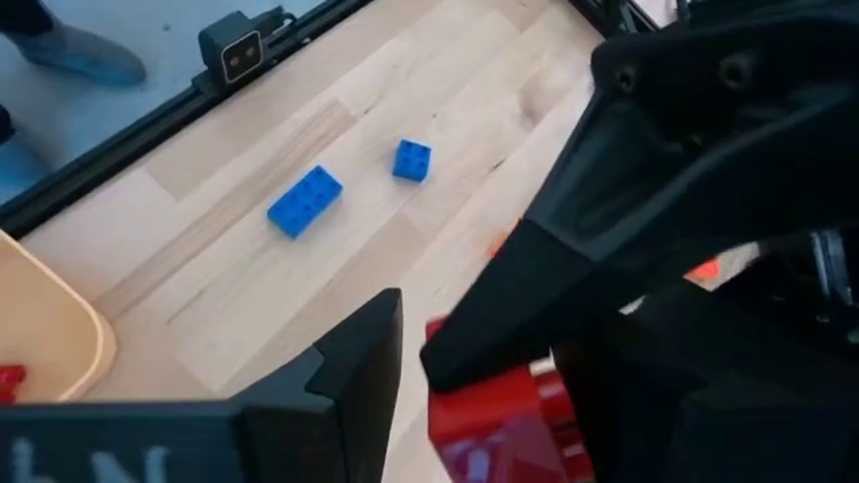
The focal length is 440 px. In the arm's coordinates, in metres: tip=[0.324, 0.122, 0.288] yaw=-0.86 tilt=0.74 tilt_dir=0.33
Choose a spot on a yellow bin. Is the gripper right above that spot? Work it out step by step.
Yellow bin: at (58, 340)
Spot straight below the gripper: (468, 312)
Gap right in the picture ≈ -0.199 m
Gap up in the picture ≈ 0.011 m, ignoring height (the point only appears below the landing spot because of the viewpoint)
Picture right, in the arm's axes = (cos(yaw), sin(yaw)) = (cos(-0.86), sin(-0.86)) = (0.652, -0.758)
Picture up, in the arm's axes = (-sin(yaw), cos(yaw)) = (0.758, 0.652)
Move = gap right × picture right + gap up × picture up = -0.199 × (0.652, -0.758) + 0.011 × (0.758, 0.652) = (-0.121, 0.158) m
New position = tip + move = (0.324, 0.122) + (-0.121, 0.158) = (0.203, 0.280) m
Length of the move = √((-0.121)² + 0.158²) = 0.199 m
Lined up (within 0.02 m)? 0.199 ≥ 0.02, so no
